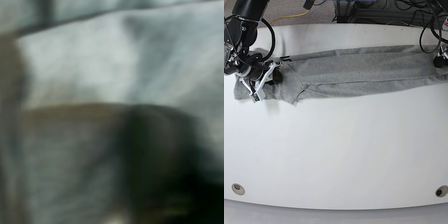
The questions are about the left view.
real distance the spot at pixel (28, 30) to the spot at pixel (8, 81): 16 mm.
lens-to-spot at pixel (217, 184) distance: 77 mm.
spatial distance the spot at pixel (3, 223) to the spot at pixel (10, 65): 53 mm.
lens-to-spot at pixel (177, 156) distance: 84 mm.
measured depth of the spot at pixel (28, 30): 96 mm.
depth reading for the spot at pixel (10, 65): 95 mm.
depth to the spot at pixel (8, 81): 96 mm.
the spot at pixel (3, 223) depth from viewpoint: 101 mm.
